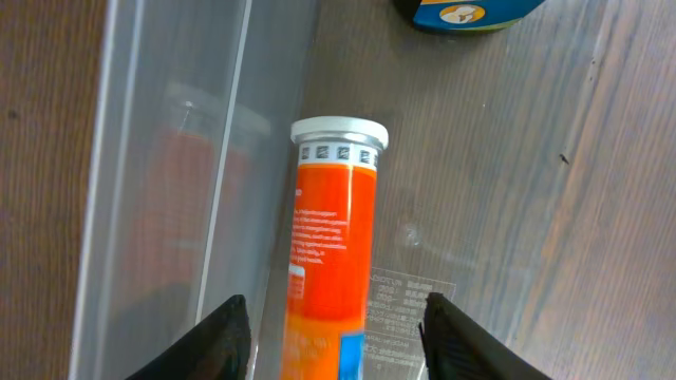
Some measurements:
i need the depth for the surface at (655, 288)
about 14.8 cm
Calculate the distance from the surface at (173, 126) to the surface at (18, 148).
about 7.5 cm
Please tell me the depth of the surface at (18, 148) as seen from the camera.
about 15.4 cm
